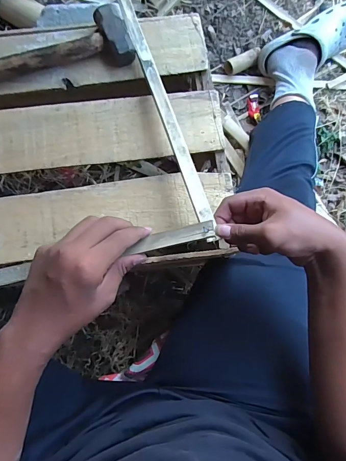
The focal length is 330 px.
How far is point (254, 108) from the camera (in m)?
0.861
